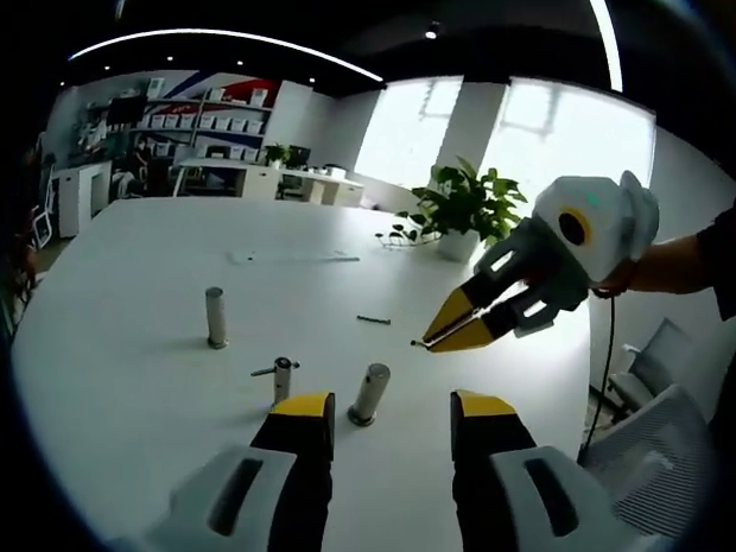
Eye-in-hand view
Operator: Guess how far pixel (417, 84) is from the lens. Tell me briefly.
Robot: The depth is 3.05m.
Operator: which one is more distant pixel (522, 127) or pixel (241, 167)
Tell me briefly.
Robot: Pixel (241, 167).
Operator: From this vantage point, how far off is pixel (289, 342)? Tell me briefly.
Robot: About 0.28m from the camera.
